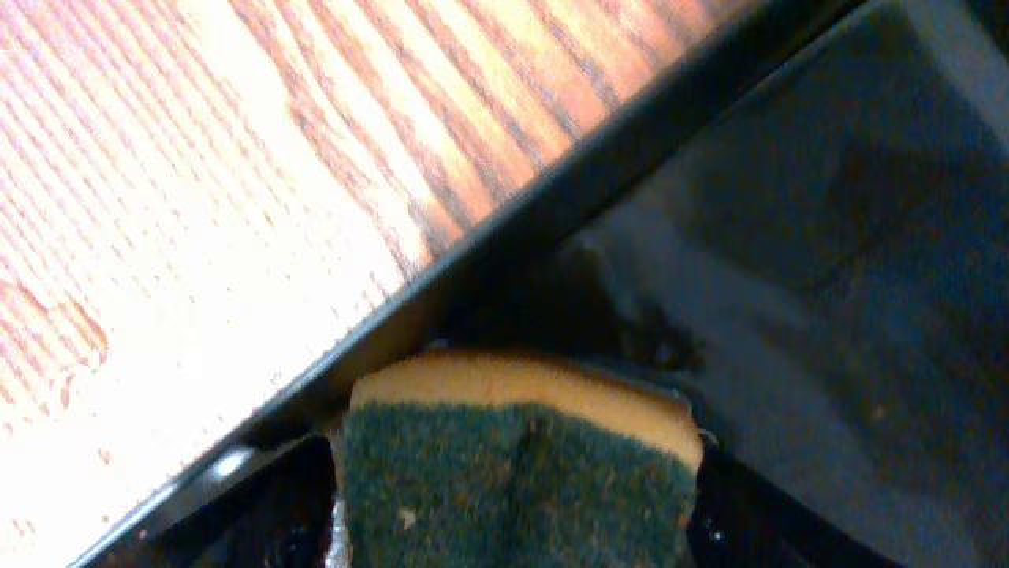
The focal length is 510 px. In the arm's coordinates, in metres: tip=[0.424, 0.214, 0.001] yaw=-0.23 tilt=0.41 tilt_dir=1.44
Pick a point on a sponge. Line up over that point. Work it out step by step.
Sponge: pixel (521, 464)
Where the gripper would land: (504, 466)
Offset right in the image ~ 0.003 m
Offset up in the image ~ 0.009 m
Image right, in the arm's axes = (cos(yaw), sin(yaw)) = (cos(-0.23), sin(-0.23)) = (0.974, -0.228)
Image up, in the arm's axes = (-sin(yaw), cos(yaw)) = (0.228, 0.974)
Move = offset right * image right + offset up * image up = 0.003 * (0.974, -0.228) + 0.009 * (0.228, 0.974) = (0.005, 0.008) m
Goal = tip + move = (0.424, 0.214) + (0.005, 0.008) = (0.429, 0.222) m
Length of the move = sqrt(0.005**2 + 0.008**2) = 0.009 m
Lined up to begin with (within 0.02 m)? 0.009 < 0.02, so yes
